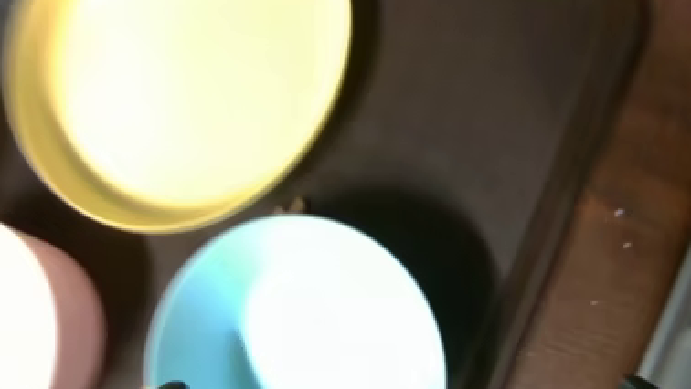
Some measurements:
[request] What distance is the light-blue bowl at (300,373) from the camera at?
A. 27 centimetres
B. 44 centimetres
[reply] A.
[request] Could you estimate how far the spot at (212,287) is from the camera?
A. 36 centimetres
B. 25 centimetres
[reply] B.
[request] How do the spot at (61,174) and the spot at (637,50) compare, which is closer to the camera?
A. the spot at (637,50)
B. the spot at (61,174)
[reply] A.
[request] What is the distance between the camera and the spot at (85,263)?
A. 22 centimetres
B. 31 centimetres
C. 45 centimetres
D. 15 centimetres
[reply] B.
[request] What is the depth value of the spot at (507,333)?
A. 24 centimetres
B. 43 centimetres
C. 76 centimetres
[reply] A.
